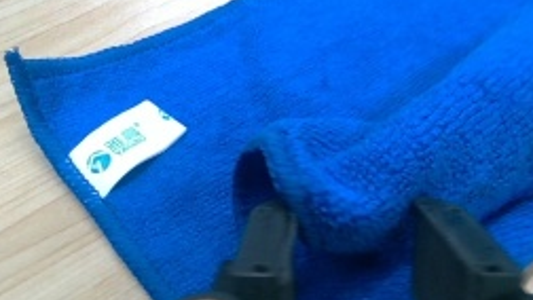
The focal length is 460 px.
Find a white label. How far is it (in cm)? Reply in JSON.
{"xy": [123, 146], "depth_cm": 15.2}
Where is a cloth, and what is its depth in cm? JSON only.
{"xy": [493, 83], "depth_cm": 12.2}
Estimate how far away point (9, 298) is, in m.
0.125
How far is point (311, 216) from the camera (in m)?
0.099
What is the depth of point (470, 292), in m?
0.072
